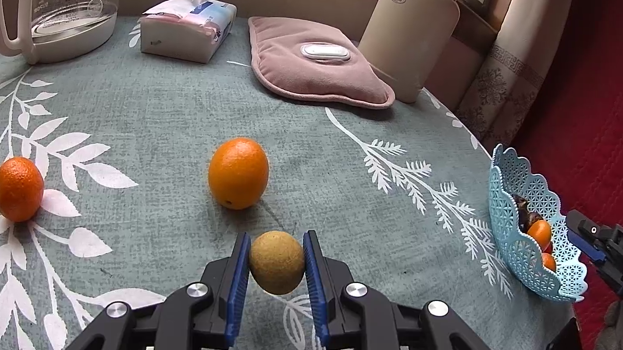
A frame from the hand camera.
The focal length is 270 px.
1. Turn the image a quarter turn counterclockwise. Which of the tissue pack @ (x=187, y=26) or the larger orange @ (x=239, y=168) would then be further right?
the larger orange
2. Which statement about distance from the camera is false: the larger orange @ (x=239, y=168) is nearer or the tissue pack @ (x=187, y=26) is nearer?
the tissue pack is nearer
